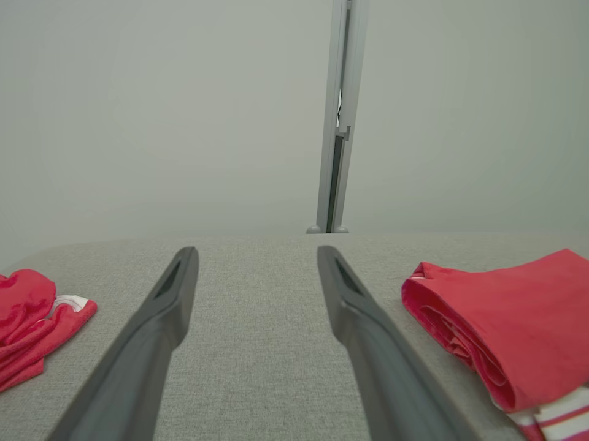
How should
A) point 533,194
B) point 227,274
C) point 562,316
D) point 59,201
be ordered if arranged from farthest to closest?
point 533,194
point 59,201
point 227,274
point 562,316

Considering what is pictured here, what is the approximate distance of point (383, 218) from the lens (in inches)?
34.00

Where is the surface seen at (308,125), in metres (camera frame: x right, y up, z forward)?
(0.034, 0.232, 0.751)

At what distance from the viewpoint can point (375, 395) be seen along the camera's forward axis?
0.210 ft

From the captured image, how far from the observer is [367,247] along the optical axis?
0.460m

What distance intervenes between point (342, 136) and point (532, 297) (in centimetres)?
57.1

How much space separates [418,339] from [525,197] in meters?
0.810

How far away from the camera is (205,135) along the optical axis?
725 millimetres

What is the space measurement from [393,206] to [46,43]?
91.1 centimetres

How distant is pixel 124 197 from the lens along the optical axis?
29.72 inches

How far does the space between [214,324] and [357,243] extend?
0.266 meters

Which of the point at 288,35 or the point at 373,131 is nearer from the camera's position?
the point at 288,35

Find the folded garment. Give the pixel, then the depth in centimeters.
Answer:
[534, 318], 25.8 centimeters

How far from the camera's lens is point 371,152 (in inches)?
30.97

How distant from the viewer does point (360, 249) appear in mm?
450

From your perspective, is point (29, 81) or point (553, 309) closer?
point (553, 309)

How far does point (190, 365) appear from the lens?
23.9 centimetres

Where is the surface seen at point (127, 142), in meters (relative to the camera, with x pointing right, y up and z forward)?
(-0.403, 0.191, 0.706)
